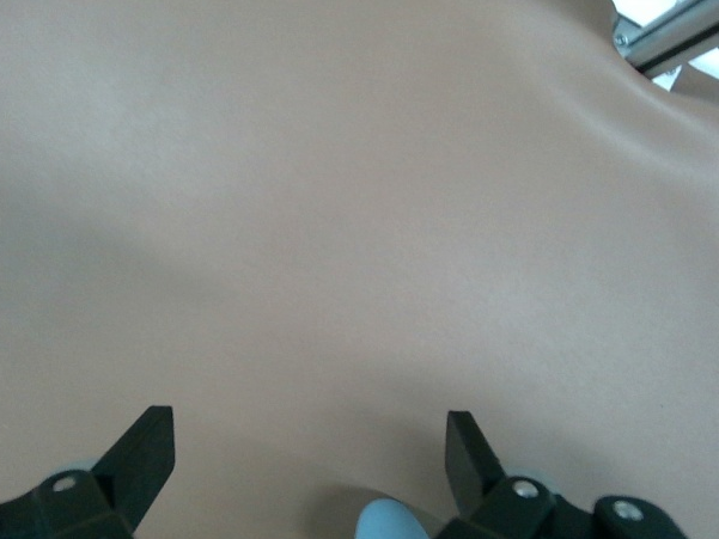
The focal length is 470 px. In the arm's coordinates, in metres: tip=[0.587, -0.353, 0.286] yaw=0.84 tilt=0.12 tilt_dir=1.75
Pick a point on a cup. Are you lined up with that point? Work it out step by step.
Cup: pixel (390, 525)
Going straight down, the gripper lands at: (308, 327)
Gap right in the picture ≈ 0.069 m
Gap up in the picture ≈ -0.168 m
Picture right, in the arm's axes = (cos(yaw), sin(yaw)) = (cos(0.84), sin(0.84)) = (0.667, 0.745)
Picture up, in the arm's axes = (-sin(yaw), cos(yaw)) = (-0.745, 0.667)
Move = gap right × picture right + gap up × picture up = 0.069 × (0.667, 0.745) + (-0.168) × (-0.745, 0.667) = (0.171, -0.061) m
Target = tip + move = (0.587, -0.353) + (0.171, -0.061) = (0.758, -0.414) m
Distance to move = √(0.171² + (-0.061)²) = 0.182 m
Lined up (within 0.02 m)? 0.182 ≥ 0.02, so no
